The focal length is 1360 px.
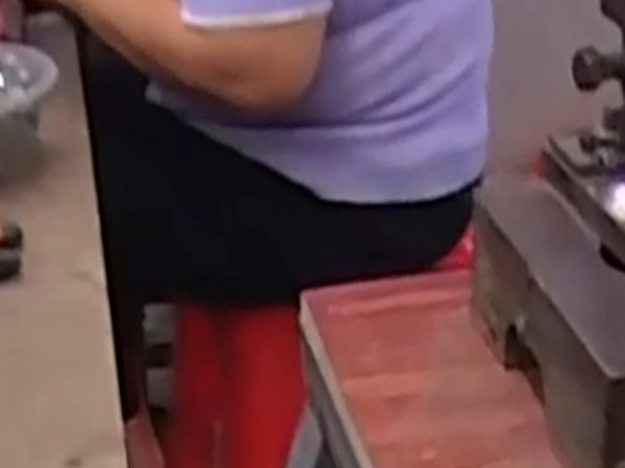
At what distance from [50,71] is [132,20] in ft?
0.803

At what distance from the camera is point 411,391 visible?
2.399 feet

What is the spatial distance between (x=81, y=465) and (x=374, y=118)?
64.3 centimetres

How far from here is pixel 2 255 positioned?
80.6 centimetres

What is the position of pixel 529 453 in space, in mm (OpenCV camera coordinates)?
(108, 109, 672)

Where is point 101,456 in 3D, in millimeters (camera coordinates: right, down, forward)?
(-97, 103, 628)

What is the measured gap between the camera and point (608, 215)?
725 millimetres

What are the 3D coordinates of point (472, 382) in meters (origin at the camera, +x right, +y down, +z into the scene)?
(0.087, 0.081, 0.735)

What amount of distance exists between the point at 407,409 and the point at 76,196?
304mm

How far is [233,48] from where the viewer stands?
113.9 cm

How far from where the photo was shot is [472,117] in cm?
125.6

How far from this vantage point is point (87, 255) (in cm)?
79.9

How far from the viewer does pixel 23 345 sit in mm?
733

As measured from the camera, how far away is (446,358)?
77.3 cm

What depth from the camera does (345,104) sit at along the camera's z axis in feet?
3.917

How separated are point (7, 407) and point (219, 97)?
57.1 centimetres

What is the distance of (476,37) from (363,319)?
0.485 meters
